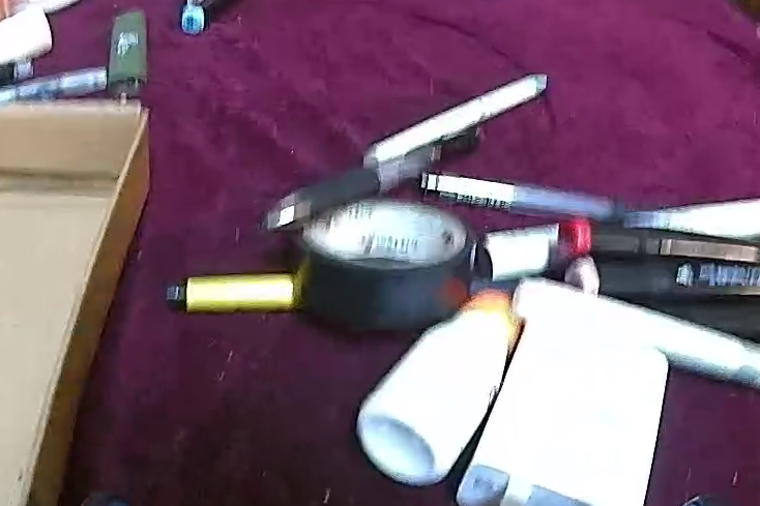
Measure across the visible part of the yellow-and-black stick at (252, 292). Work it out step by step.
True span ≈ 4.2 cm
Edges: (173, 294), (300, 292)
Apparent span = sqrt((300 - 173)^2 + (294 - 292)^2) = 127 px
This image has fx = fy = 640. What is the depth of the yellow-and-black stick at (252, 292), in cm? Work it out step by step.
Distance from the camera = focal length * true span / apparent span = 640 * 4.2 / 127 = 21.2 cm
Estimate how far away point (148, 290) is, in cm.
20.0
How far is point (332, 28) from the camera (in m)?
0.356
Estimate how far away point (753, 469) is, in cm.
18.8
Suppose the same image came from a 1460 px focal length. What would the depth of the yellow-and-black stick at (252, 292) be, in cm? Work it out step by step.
Distance from the camera = focal length * true span / apparent span = 1460 * 4.2 / 127 = 48.3 cm
